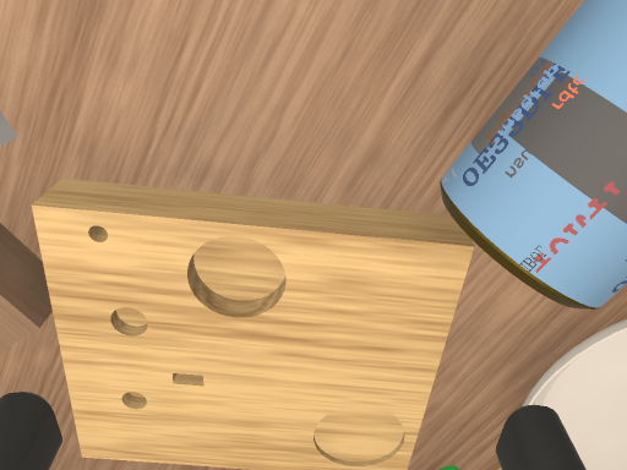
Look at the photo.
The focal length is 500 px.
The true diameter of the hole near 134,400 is 1.2 cm.
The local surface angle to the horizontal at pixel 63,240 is 0°.
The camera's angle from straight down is 30°.
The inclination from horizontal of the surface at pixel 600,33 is 72°.
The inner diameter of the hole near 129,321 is 1.7 cm.
